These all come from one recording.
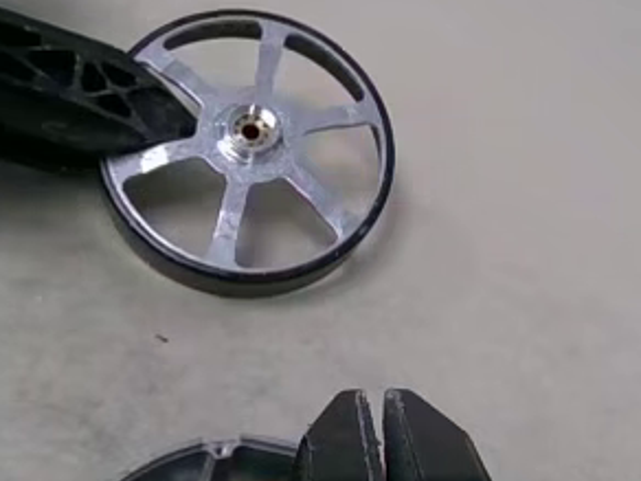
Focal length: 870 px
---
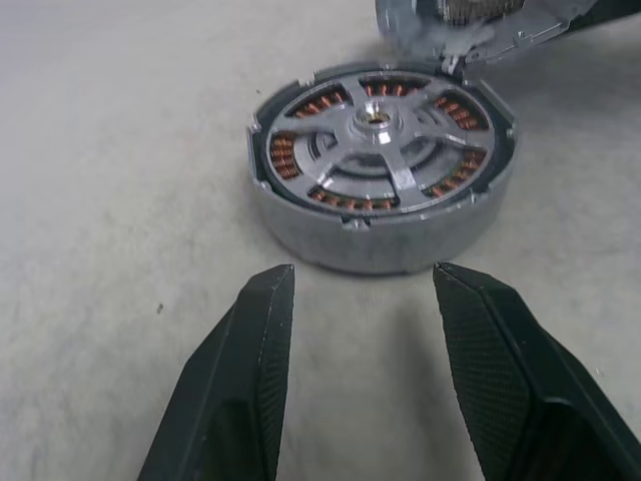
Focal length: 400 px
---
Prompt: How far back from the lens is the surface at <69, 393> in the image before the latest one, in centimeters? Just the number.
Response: 19.4

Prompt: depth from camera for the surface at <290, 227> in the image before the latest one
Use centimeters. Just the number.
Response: 24.2

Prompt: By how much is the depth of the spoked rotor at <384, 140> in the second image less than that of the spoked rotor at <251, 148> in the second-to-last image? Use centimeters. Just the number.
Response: 9.5

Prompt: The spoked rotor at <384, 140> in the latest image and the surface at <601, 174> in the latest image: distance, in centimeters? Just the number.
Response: 8.4

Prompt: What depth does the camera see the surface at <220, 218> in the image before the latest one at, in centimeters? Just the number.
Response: 22.6

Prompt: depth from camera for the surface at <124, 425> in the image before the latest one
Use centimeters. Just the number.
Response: 19.3

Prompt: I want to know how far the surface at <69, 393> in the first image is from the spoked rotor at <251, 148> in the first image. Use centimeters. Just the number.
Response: 8.2

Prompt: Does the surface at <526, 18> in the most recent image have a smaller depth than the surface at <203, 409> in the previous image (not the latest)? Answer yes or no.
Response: yes

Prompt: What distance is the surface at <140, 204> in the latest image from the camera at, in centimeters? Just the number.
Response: 17.0

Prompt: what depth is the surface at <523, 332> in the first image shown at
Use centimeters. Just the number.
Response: 24.6

